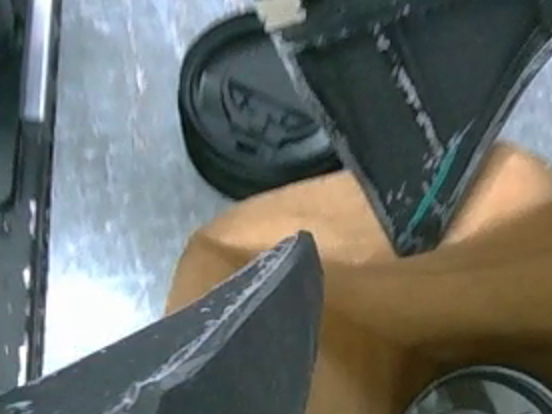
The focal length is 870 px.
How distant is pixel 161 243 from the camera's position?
491mm

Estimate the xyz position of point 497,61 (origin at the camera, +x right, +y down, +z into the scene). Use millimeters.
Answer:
(54, -36, 207)

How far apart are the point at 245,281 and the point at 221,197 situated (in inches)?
14.86

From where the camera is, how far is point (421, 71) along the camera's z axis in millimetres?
211

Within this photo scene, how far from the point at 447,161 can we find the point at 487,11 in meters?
0.044

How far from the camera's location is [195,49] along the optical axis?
45.8cm

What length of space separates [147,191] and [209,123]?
0.067m

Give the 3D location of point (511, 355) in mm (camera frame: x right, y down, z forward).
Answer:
(102, 66, 371)

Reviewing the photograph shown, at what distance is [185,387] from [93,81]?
44.6 cm

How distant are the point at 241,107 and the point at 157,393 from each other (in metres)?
0.371

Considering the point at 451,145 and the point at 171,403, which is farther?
the point at 451,145

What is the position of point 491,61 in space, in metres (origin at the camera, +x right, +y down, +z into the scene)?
(0.052, -0.036, 0.207)

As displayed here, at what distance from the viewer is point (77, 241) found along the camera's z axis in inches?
19.27

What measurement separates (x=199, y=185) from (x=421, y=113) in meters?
0.296

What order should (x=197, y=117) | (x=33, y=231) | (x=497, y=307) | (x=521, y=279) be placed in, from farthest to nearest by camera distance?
(x=33, y=231), (x=197, y=117), (x=497, y=307), (x=521, y=279)

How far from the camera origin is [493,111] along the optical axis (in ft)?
0.701

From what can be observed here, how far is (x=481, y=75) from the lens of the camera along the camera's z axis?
0.689 feet

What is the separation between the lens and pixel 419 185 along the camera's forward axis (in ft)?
0.759

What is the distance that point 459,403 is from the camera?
0.346m

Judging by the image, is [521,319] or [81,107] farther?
[81,107]

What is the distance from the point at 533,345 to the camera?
14.02 inches

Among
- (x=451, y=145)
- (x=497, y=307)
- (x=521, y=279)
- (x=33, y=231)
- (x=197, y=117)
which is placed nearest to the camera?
(x=451, y=145)
